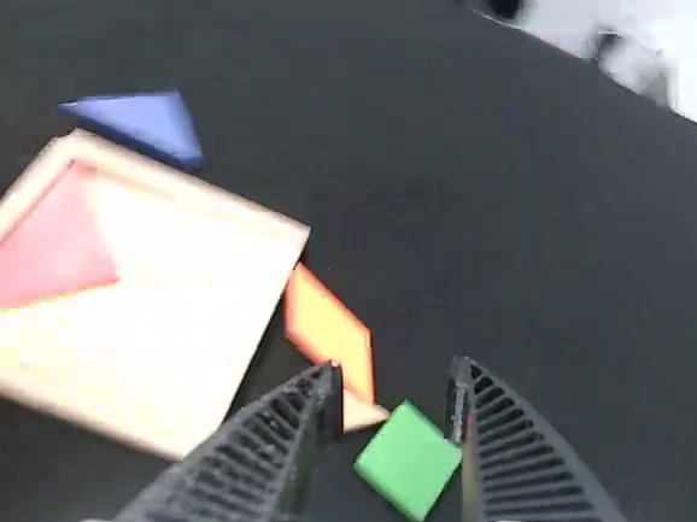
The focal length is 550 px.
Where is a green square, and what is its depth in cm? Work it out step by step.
Position in the image: (409, 461)
Edges: (376, 433), (444, 490)
Span in the image = √((444 − 376)² + (490 − 433)²) = 89 px
True span ≈ 3.7 cm
Distance = focal length × true span / span in the image = 550 × 3.7 / 89 = 22.9 cm
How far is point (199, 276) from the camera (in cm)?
24.1
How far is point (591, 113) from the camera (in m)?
0.375
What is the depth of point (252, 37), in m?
0.318
